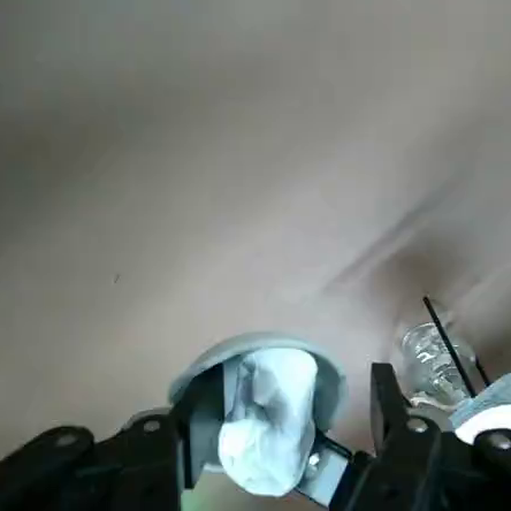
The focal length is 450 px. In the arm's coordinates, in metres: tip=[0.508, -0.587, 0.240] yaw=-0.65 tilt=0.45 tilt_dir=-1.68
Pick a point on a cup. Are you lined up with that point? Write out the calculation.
Cup: at (327, 390)
Where the gripper would land: (297, 385)
Gap right in the image: about 0.014 m
Gap up in the image: about -0.016 m
Image right, in the arm's axes = (cos(yaw), sin(yaw)) = (cos(-0.65), sin(-0.65)) = (0.796, -0.605)
Image up, in the arm's axes = (-sin(yaw), cos(yaw)) = (0.605, 0.796)
Move = gap right * image right + gap up * image up = 0.014 * (0.796, -0.605) + (-0.016) * (0.605, 0.796) = (0.001, -0.021) m
Goal = tip + move = (0.508, -0.587) + (0.001, -0.021) = (0.509, -0.608) m
Distance to move = sqrt(0.001^2 + (-0.021)^2) = 0.021 m
Lined up (within 0.02 m)? 0.021 >= 0.02, so no
